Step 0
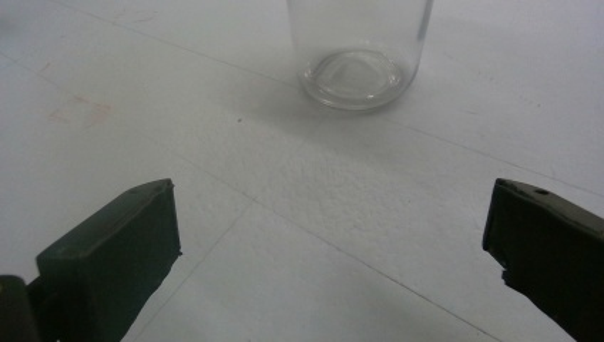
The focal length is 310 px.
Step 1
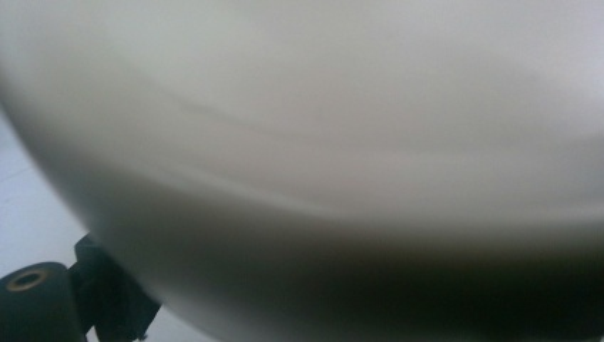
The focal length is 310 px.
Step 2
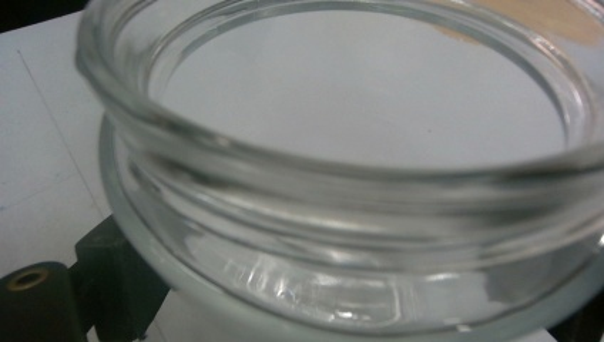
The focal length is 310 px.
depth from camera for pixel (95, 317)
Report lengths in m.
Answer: 0.057
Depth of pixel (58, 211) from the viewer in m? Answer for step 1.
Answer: 0.200
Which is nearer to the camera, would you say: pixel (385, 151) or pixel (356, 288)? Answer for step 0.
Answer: pixel (356, 288)
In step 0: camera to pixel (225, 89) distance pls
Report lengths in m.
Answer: 0.237
